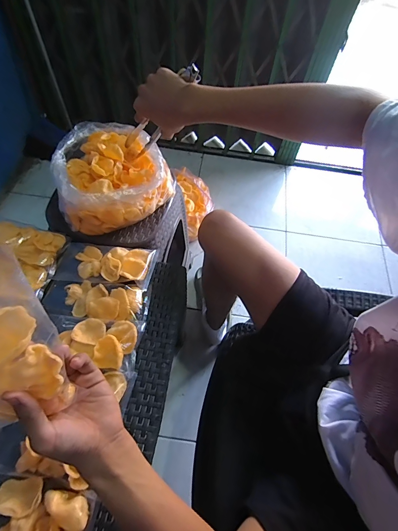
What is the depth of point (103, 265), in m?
0.60
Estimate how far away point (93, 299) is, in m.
0.56
